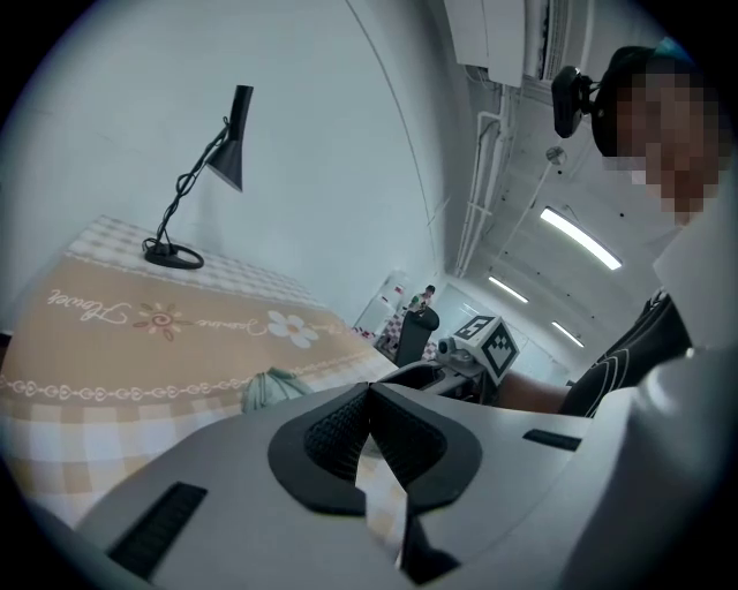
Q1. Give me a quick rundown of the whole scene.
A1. Wrist or gripper view in a white-walled room with strip lights and exposed pipes on the ceiling. A table on the left holds a black desk lamp and a crumpled-looking pale green item, partly hidden by the gripper. On the right is a person with a blurred face wearing head-mounted gear, next to another device with a black and white marker on it, and someone else is visible in the background.

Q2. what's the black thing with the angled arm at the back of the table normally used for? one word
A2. Lighting

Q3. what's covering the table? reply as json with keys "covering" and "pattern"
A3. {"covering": "tablecloth", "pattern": "tan with flowers and lettering, checked borders"}

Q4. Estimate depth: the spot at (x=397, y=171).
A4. roughly 125.6 cm

